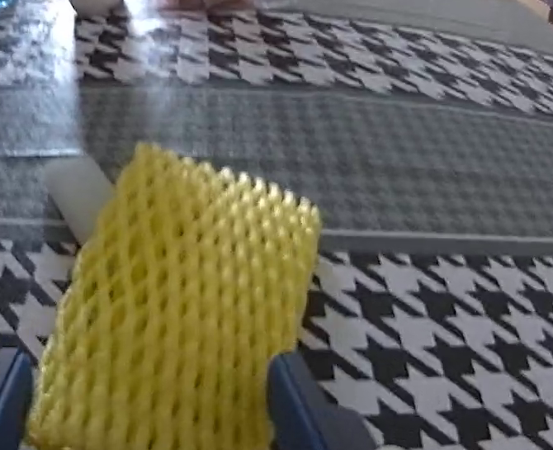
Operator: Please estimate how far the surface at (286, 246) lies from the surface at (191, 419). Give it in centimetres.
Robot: 6.3 cm.
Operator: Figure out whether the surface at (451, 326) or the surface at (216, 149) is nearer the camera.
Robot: The surface at (451, 326).
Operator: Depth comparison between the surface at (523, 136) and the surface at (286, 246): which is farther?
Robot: The surface at (523, 136).
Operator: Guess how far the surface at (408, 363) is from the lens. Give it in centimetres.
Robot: 15.0 cm.
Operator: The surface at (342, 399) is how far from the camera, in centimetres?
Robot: 13.9 cm.
